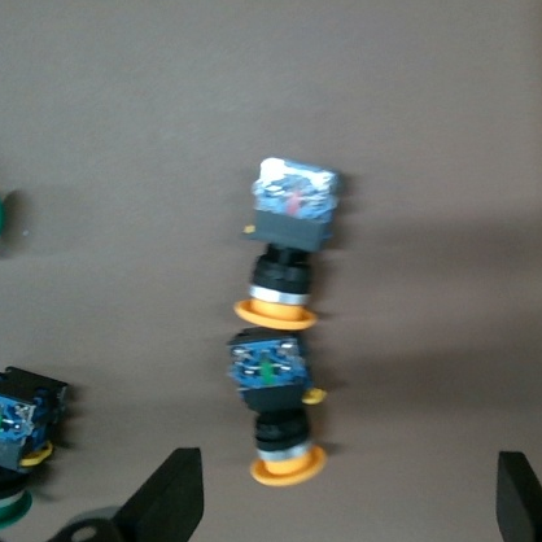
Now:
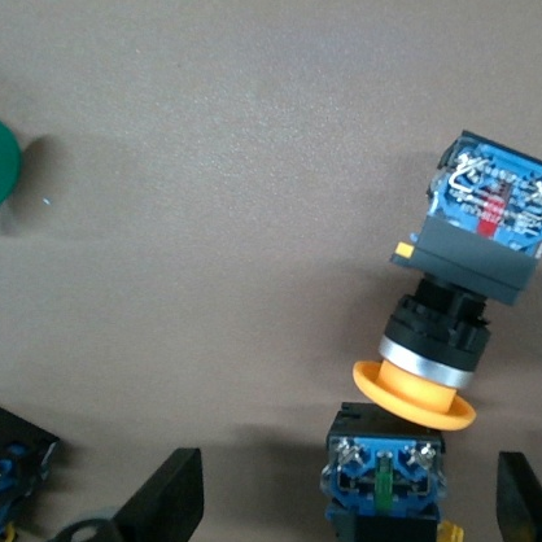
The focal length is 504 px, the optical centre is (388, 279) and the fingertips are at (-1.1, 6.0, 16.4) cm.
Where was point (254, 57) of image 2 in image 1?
[142, 119]
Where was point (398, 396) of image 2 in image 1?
[266, 316]
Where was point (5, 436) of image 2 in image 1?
[33, 385]
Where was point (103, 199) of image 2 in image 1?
[62, 225]
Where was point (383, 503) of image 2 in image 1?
[267, 379]
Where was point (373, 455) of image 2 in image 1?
[258, 352]
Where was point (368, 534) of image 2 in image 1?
[263, 399]
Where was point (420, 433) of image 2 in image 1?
[284, 335]
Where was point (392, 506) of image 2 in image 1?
[273, 380]
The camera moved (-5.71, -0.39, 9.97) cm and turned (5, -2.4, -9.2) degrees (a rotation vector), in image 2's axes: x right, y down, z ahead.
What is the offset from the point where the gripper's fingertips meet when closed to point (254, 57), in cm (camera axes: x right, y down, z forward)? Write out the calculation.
Match in image 1: (142, 119)
Lens distortion: small
Without the rotation = (142, 119) rotated by (-5, 2.4, 9.2) degrees = (197, 135)
Shift in y = 135 - 57 = 78 px
Pixels from centre = 135 - 279 = -144 px
Depth = (focal length * move down - pixels from centre * move ahead) / shift = (504 * (-0.39) - (-144) * 9.97) / 78 = (-196.56 - (-1435.68)) / 78 = 1239.12 / 78 = 15.9 cm
Right of the camera = (x - centre x) * depth / focal length = (254 - 388) * 15.9 / 504 = -4.2 cm
Down from the camera = (y - centre y) * depth / focal length = (57 - 279) * 15.9 / 504 = -7.0 cm
From the fingertips = (right, down, depth) - fingertips = (-4.2, -7.0, 15.9) - (-1.1, 6.0, 16.4) = (-3.1, -13.0, -0.5) cm
Between the fingers? no
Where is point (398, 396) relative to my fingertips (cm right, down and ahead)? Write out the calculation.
Match in image 1: (266, 316)
Lens distortion: small
Without the rotation = (266, 316) rotated by (-5, 2.4, 9.2) degrees = (279, 341)
Shift in x = 279 - 398 = -119 px
Pixels from centre = 279 - 388 = -109 px
Depth = (focal length * move right - pixels from centre * move ahead) / shift = (504 * (-5.71) - (-109) * 9.97) / (-119) = (-2877.84 - (-1086.73)) / (-119) = -1791.11 / (-119) = 15.1 cm
Right of the camera = (x - centre x) * depth / focal length = (398 - 388) * 15.1 / 504 = 0.3 cm
Down from the camera = (y - centre y) * depth / focal length = (396 - 279) * 15.1 / 504 = 3.5 cm
From the fingertips = (right, down, depth) - fingertips = (0.3, 3.5, 15.1) - (-1.1, 6.0, 16.4) = (1.4, -2.5, -1.3) cm
Between the fingers? no
